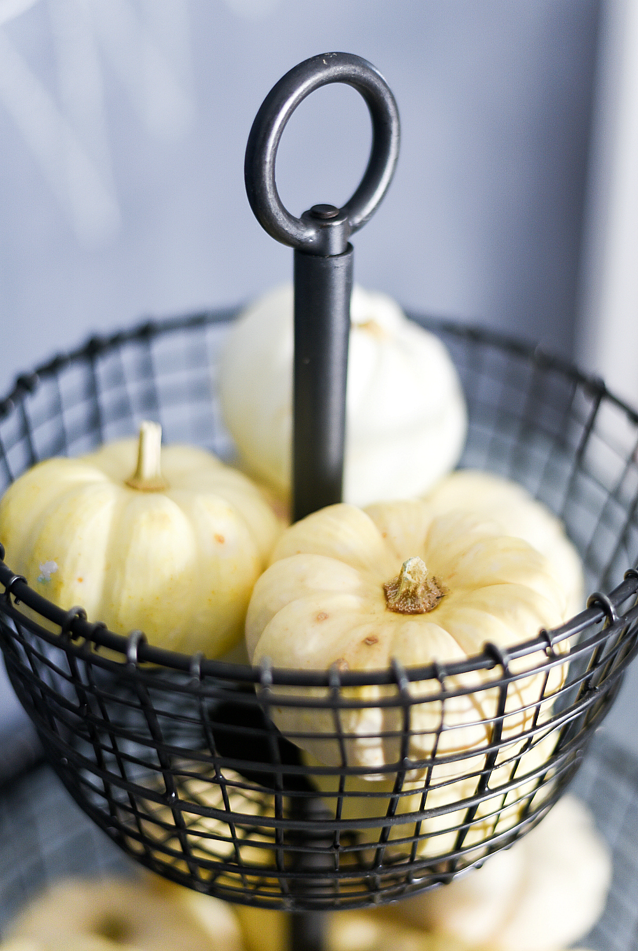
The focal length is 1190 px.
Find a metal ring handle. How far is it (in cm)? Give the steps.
Position in the image: (277, 123)
Opposite edges: (274, 237), (362, 58)
Span in pixels = sqrt((362 - 274)**2 + (237 - 58)**2) = 199 px
Actual span ~ 5.1 cm
Distance from the camera = focal length * actual span / span in pixels = 1190 * 5.1 / 199 = 30.5 cm
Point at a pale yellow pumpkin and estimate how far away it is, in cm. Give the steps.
Position in the image: (374, 633)
Opposite edges: (246, 618), (563, 647)
Span in pixels = sqrt((563 - 246)**2 + (647 - 618)**2) = 318 px
Actual span ~ 8.4 cm
Distance from the camera = focal length * actual span / span in pixels = 1190 * 8.4 / 318 = 31.4 cm
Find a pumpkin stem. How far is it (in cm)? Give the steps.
Position in the image: (148, 460)
Opposite edges: (147, 491), (150, 422)
Span in pixels = sqrt((150 - 147)**2 + (491 - 422)**2) = 69 px
Actual span ~ 2.1 cm
Distance from the camera = focal length * actual span / span in pixels = 1190 * 2.1 / 69 = 36.2 cm
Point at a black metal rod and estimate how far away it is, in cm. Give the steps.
Position in the image: (320, 377)
Opposite edges: (313, 511), (324, 258)
Span in pixels = sqrt((324 - 313)**2 + (511 - 258)**2) = 253 px
Actual span ~ 7.3 cm
Distance from the camera = focal length * actual span / span in pixels = 1190 * 7.3 / 253 = 34.3 cm
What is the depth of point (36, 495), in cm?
35.4
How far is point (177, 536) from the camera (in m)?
0.345
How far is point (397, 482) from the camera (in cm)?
42.1
